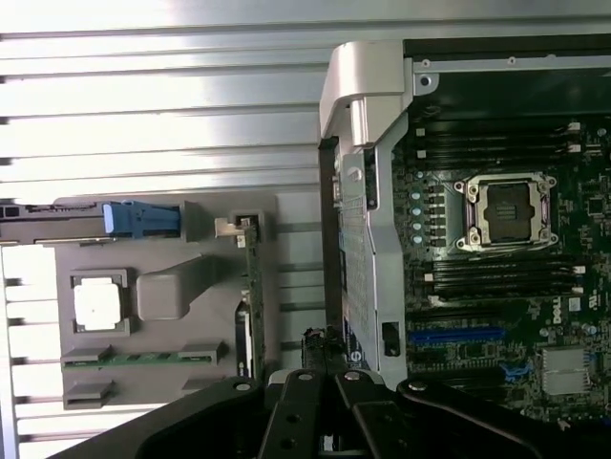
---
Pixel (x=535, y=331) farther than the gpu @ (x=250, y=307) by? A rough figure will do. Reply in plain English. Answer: Close to 73 mm.
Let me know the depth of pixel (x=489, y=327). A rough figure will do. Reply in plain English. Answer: Estimated at 365 mm.
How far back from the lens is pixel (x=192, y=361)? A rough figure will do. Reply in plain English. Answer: Somewhere near 348 mm.
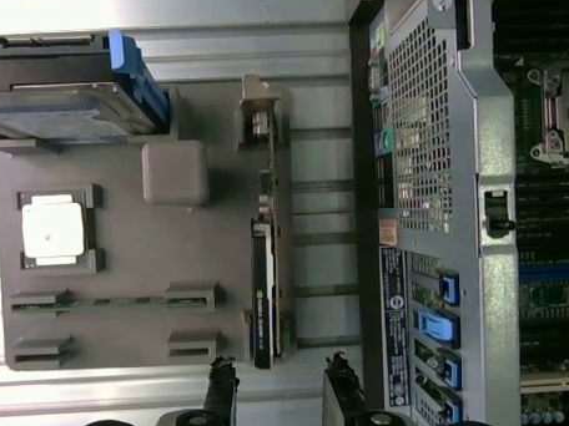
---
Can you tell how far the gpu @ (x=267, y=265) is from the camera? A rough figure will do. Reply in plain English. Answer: The camera is 292 mm from the gpu @ (x=267, y=265).
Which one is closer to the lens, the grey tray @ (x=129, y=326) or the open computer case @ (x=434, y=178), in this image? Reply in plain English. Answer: Closer: the open computer case
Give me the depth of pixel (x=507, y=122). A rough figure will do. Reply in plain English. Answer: Looks like 211 mm.
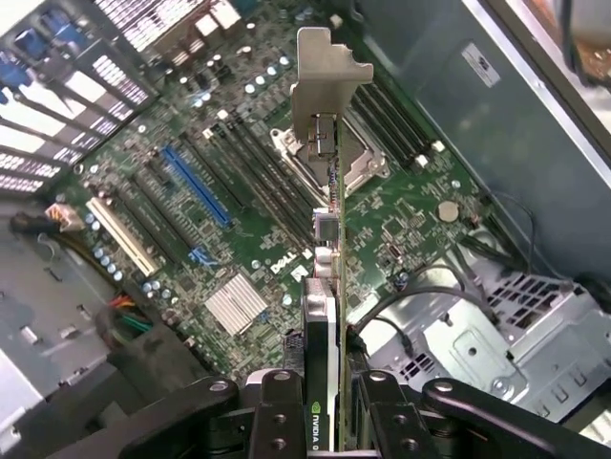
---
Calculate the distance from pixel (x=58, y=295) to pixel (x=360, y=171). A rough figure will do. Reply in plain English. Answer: ~270 mm
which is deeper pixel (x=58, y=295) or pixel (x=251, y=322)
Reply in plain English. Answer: Pixel (x=251, y=322) sits farther back.
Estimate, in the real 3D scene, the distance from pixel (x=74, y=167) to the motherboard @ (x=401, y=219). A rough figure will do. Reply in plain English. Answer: About 311 mm.
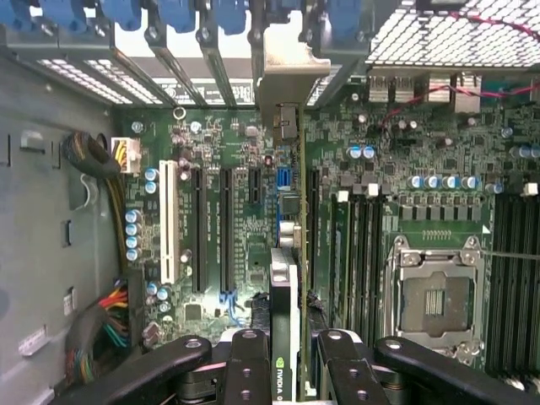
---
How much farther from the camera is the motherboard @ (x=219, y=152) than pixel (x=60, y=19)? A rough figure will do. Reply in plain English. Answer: 122 mm behind.
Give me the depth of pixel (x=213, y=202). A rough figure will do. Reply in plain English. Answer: That's 243 mm.
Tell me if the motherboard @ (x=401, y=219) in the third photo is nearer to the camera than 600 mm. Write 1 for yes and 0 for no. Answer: 1
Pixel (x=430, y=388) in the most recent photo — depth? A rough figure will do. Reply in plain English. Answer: 88 mm.
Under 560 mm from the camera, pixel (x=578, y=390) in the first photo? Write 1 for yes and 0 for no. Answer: 1
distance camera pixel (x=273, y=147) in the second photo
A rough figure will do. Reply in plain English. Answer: Roughly 293 mm from the viewpoint.
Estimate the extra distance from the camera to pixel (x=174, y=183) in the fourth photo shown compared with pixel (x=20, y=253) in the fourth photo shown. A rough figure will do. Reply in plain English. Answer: Looks like 83 mm.
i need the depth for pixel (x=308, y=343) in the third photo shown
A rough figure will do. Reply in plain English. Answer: Depth: 133 mm.
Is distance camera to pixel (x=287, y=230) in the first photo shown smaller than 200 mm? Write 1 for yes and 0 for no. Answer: 0
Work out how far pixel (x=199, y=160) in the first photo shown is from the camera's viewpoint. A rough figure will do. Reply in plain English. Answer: Looks like 375 mm.
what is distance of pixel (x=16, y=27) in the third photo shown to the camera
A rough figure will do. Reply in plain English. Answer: Depth: 205 mm.
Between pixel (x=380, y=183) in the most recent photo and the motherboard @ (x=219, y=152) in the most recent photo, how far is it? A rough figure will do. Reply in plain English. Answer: Close to 120 mm.
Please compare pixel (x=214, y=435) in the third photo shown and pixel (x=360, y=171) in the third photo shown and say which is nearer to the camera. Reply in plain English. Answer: Closer: pixel (x=214, y=435) in the third photo shown
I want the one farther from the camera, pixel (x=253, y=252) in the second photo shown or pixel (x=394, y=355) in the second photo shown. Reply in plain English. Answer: Looks like pixel (x=394, y=355) in the second photo shown.
